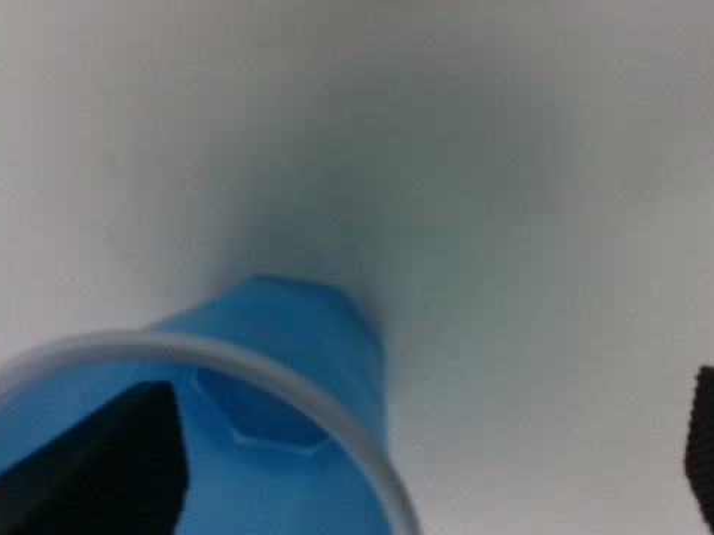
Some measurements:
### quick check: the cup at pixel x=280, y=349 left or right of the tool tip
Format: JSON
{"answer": "left"}

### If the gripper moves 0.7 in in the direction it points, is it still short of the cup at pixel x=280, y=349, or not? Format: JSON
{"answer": true}

